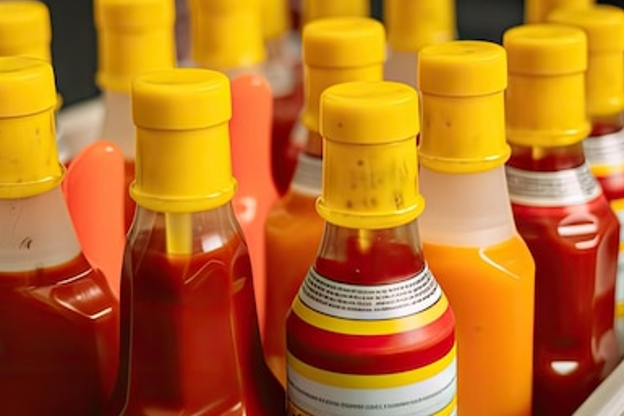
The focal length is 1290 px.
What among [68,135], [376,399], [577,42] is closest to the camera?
[376,399]

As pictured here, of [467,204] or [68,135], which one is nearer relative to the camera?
[467,204]

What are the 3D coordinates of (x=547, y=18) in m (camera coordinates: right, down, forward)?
(0.13, -0.11, 0.72)

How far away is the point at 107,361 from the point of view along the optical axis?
52 cm

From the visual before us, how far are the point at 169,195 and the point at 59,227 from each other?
2.8 inches

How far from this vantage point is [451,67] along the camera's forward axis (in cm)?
50

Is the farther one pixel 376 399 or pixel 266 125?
pixel 266 125

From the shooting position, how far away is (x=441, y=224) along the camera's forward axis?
1.70 feet

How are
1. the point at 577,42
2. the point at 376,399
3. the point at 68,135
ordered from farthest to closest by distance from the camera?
1. the point at 68,135
2. the point at 577,42
3. the point at 376,399

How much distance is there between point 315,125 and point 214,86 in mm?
132

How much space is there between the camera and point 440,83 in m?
0.51

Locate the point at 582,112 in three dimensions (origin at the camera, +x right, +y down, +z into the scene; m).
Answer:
(0.12, -0.04, 0.58)

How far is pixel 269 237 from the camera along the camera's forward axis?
0.59 m

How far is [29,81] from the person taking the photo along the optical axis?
1.57 ft

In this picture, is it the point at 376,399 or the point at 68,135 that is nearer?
the point at 376,399

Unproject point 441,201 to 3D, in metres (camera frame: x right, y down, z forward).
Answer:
(0.05, 0.00, 0.52)

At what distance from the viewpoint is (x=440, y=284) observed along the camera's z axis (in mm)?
516

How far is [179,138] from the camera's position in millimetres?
454

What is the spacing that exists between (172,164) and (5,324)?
10cm

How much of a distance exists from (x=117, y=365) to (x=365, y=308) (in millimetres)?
120

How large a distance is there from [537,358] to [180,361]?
0.19 m

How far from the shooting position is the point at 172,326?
1.53 ft

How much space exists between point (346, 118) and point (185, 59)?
634 mm
